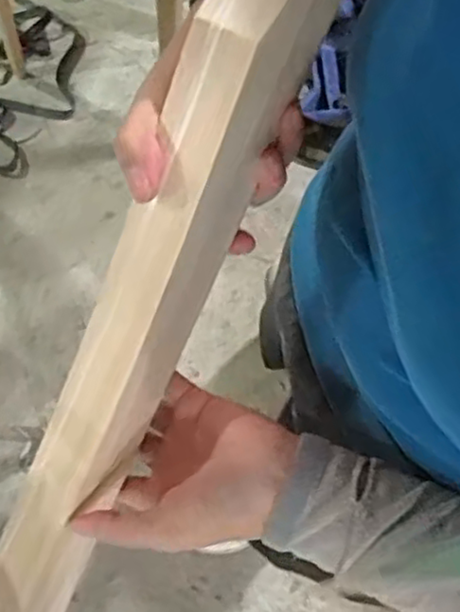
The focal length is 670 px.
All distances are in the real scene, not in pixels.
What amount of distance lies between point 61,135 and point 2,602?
120.9 centimetres

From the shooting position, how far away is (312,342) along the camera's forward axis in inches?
16.75

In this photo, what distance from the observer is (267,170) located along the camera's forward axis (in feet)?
1.05

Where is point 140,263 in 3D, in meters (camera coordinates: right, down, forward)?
(-0.043, -0.021, 0.318)

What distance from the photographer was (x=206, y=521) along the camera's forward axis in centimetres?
35.6

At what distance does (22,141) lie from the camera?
1.44 m

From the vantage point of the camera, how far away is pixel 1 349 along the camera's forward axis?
4.291 feet

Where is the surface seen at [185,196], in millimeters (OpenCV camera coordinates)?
(-19, -48, 290)

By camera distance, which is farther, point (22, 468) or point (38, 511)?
point (22, 468)

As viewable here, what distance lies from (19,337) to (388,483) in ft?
3.55

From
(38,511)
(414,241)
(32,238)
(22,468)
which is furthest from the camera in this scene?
(32,238)

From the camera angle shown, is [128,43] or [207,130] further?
[128,43]

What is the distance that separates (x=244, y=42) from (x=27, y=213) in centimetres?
121.9

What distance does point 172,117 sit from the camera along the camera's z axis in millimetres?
281

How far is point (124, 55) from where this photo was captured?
1.54 m

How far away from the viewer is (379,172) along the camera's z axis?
0.27 metres

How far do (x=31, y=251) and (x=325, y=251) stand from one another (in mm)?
1109

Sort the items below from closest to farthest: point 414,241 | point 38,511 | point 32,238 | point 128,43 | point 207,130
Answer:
point 414,241 → point 207,130 → point 38,511 → point 32,238 → point 128,43

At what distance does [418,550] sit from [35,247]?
3.848 ft

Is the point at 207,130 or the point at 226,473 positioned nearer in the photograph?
the point at 207,130

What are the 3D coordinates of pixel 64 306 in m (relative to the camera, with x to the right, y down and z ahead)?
(-0.331, -0.002, 1.340)

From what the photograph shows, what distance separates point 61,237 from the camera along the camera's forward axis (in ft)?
4.52
